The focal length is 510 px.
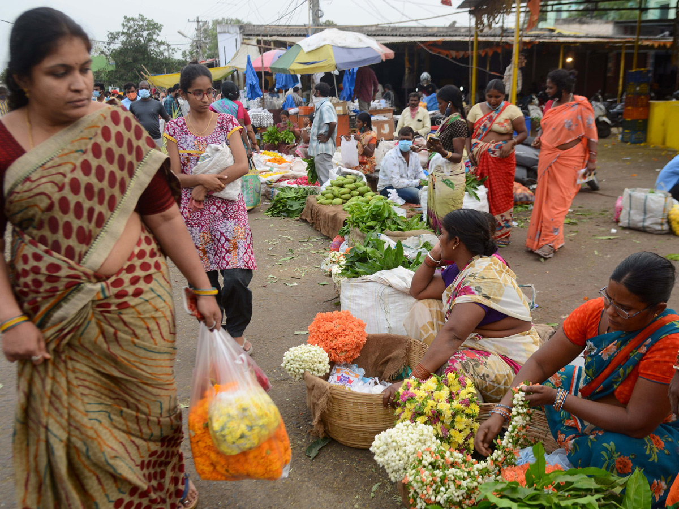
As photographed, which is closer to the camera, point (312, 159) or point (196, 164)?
point (196, 164)

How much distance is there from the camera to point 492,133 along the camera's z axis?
19.6 feet

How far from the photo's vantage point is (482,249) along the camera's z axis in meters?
2.84

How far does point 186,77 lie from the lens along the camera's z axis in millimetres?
3207

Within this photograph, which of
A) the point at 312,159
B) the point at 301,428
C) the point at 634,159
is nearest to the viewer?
the point at 301,428

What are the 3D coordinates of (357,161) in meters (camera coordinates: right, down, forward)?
(0.29, -1.48, 8.18)

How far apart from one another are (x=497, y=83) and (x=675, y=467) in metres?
4.73

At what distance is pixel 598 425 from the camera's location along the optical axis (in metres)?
2.06

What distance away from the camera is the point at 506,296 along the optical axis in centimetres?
271

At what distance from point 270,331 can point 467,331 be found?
2198 mm

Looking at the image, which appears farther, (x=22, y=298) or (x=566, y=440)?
(x=566, y=440)

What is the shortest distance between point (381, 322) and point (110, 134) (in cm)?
246

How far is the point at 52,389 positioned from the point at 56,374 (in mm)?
50

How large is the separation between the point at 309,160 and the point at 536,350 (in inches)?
290

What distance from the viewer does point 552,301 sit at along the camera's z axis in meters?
4.74

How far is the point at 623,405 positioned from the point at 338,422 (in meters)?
1.38

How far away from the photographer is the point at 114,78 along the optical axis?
34594 mm

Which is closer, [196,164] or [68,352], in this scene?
[68,352]

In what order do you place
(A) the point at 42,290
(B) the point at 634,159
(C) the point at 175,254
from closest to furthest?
(A) the point at 42,290 < (C) the point at 175,254 < (B) the point at 634,159

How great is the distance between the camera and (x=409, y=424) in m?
2.22

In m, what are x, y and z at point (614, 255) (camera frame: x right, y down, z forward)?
(3.16, 0.01, 5.91)

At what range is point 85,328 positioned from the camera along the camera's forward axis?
168 cm

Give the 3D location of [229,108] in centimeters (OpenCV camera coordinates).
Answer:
(-163, -216, 763)
